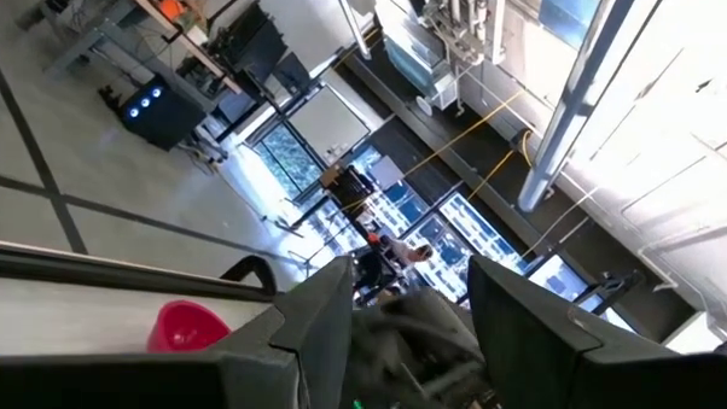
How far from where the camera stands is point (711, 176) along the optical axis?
2705mm

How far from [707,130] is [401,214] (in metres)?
2.767

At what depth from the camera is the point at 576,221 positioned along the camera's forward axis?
14.109ft

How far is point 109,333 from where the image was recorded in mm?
396

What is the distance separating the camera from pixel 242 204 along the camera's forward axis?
3.954 m

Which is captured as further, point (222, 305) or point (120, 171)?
point (120, 171)

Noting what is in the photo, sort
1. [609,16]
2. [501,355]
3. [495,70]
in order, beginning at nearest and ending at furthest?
[501,355] < [609,16] < [495,70]

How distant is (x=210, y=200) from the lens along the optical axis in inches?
130.83

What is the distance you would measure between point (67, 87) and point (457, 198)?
3.680 m

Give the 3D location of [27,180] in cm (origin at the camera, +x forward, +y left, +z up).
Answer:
(170.9, 144.9, 10.4)

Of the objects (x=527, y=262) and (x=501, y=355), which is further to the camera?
(x=527, y=262)

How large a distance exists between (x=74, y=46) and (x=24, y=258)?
2.949m

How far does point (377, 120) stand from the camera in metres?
4.922

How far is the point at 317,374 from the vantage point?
0.224 ft

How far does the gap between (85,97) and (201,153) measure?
1130 mm

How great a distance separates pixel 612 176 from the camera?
11.759ft

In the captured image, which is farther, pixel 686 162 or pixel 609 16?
pixel 686 162

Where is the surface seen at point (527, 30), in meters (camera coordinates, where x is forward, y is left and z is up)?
(3.270, -1.389, 1.476)

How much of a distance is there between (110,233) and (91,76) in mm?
1917

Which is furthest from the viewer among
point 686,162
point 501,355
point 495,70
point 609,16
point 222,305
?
point 495,70

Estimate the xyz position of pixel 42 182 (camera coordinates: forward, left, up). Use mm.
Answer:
(1782, 1442, 98)

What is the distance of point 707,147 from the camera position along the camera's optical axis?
255.5cm

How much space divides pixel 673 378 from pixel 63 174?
2.440 meters
